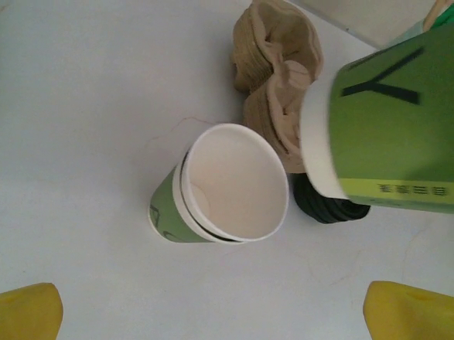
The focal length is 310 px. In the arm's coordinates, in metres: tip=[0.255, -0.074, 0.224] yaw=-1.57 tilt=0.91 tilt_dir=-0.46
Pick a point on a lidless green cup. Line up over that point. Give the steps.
Lidless green cup: pixel (224, 195)
Going straight down, the gripper lands at: (94, 295)
Offset right in the picture ≈ 0.104 m
Offset up in the picture ≈ 0.092 m
Picture right, in the arm's axes = (cos(yaw), sin(yaw)) = (cos(-1.57), sin(-1.57)) = (0.001, -1.000)
Picture up, in the arm's axes = (-sin(yaw), cos(yaw)) = (1.000, 0.001)
Move = offset right × picture right + offset up × picture up = 0.104 × (0.001, -1.000) + 0.092 × (1.000, 0.001) = (0.092, -0.104) m
New position = tip + move = (0.255, -0.074) + (0.092, -0.104) = (0.347, -0.178) m
Length of the move = √(0.092² + (-0.104)²) = 0.139 m
Lined up before the move (within 0.02 m)? 0.139 ≥ 0.02, so no
